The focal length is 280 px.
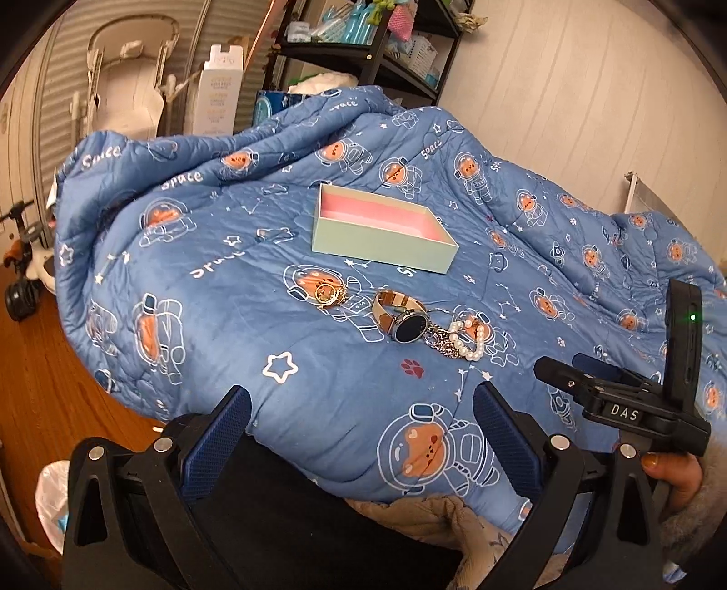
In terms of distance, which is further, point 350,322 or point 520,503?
point 350,322

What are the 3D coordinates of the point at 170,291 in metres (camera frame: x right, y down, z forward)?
(-0.185, -0.014, 0.222)

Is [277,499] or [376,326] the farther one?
[376,326]

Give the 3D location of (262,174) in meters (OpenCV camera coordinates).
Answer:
(-0.199, -0.261, 0.483)

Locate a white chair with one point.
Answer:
[131, 86]

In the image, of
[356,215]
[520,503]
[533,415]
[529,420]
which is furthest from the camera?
[356,215]

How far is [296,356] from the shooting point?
8.43 inches

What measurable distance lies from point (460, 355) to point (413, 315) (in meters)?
0.073

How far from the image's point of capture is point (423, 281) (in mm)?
373

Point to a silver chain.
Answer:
[443, 345]

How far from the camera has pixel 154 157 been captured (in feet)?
0.923

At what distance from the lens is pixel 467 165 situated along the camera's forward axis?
58.4 centimetres

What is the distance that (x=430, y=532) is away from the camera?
0.137 m

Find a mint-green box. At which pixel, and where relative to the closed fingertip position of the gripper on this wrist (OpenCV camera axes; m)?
(381,243), offset (0.025, -0.116, 0.225)

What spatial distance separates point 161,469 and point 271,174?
55.3 centimetres

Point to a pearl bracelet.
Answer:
(473, 342)

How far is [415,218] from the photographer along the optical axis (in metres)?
0.492

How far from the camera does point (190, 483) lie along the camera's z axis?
2.21 inches

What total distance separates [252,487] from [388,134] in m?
0.627

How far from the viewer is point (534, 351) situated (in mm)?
328

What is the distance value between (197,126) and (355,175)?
45.2cm

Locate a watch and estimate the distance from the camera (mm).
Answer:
(406,324), 261 mm

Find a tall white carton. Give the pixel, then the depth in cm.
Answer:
(218, 91), 47.9 cm
